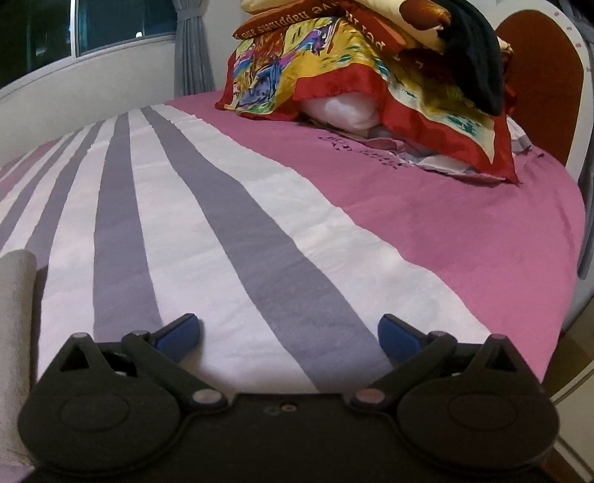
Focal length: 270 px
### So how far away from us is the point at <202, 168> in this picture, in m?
0.311 m

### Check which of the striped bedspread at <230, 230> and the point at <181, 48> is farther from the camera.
the point at <181, 48>

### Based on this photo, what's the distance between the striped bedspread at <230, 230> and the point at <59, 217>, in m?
0.220 m

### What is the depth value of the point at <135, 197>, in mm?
257 mm

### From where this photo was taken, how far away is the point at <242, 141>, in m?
0.396 m

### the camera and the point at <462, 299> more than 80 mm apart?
yes

